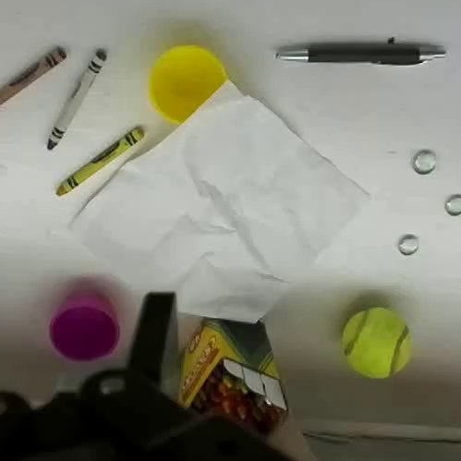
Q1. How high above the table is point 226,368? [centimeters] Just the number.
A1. 8

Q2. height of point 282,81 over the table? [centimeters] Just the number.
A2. 0

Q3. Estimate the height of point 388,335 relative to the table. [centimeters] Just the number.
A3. 3

